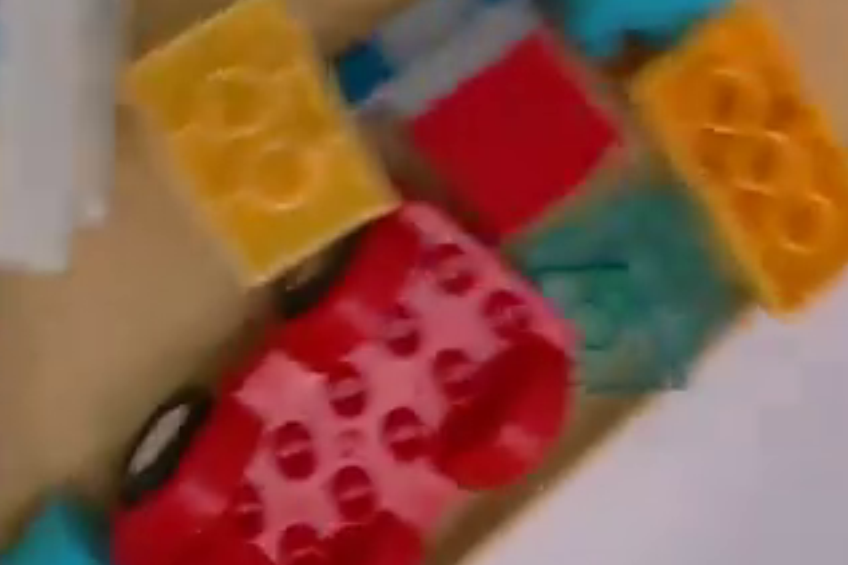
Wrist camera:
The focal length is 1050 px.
* **width of the orange-yellow block near [763, 156]:** 3 centimeters
* **the yellow block near [260, 132] est. width:** 4 centimeters
